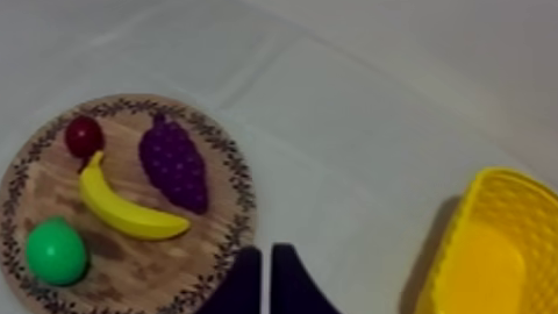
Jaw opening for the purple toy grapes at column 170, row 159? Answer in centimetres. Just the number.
6.0
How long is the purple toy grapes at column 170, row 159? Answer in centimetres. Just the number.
10.7
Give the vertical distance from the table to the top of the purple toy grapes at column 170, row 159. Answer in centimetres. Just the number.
5.1
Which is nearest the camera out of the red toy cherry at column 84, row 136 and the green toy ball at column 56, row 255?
green toy ball
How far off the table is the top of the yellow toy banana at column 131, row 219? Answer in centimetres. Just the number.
3.6
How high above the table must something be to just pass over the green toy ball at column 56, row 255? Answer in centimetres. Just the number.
6.0
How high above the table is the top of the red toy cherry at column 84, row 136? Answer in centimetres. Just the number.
3.9
